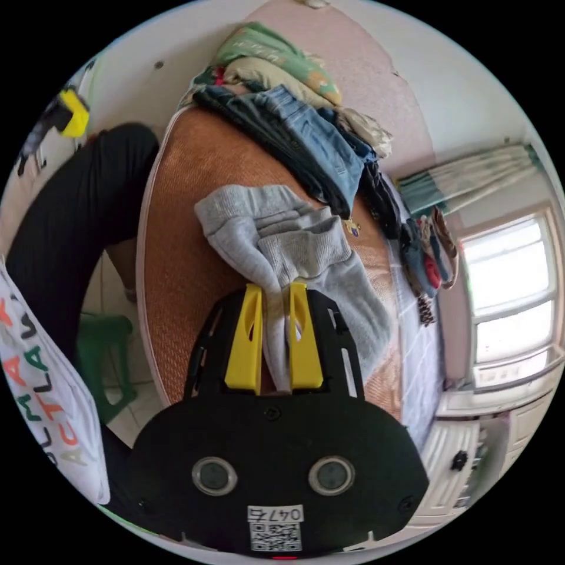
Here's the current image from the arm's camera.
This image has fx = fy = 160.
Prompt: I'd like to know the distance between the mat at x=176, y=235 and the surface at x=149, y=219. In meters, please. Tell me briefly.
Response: About 0.055 meters.

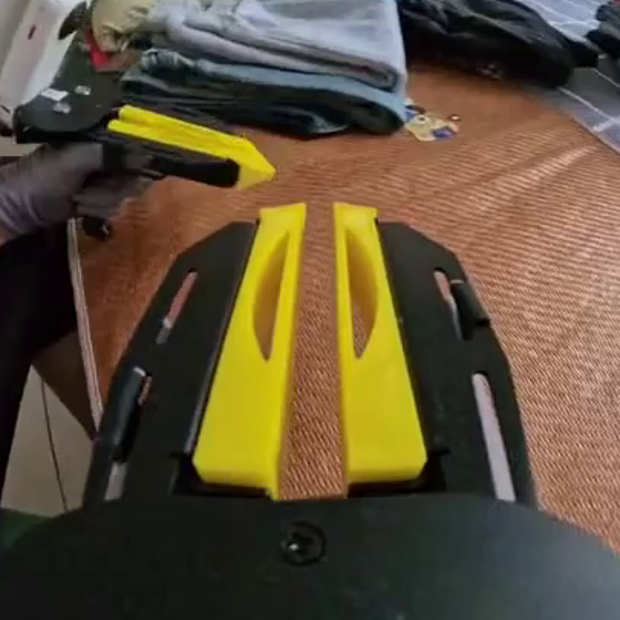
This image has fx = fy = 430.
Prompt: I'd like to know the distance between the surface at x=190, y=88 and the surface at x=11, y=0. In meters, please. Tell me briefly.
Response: About 0.994 meters.

